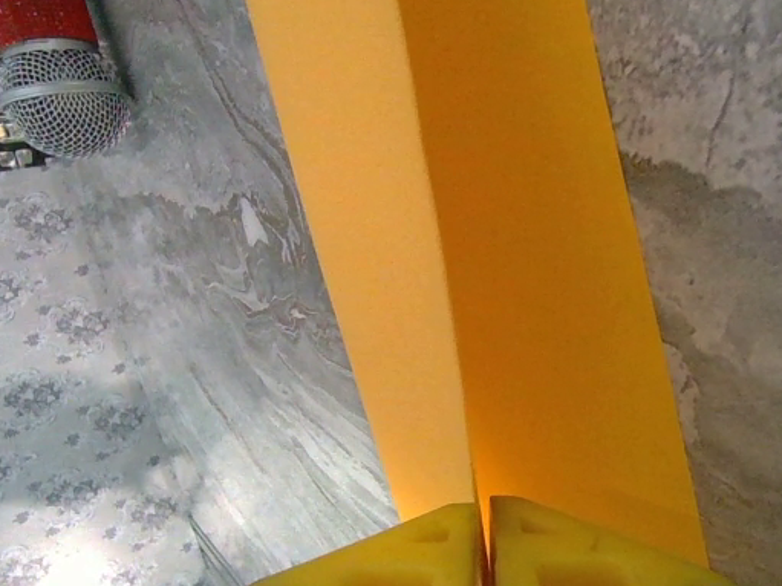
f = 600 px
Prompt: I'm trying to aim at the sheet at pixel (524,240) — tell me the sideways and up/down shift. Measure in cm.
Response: 0.6 right, 4.1 up

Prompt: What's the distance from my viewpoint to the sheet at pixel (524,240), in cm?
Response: 9.3

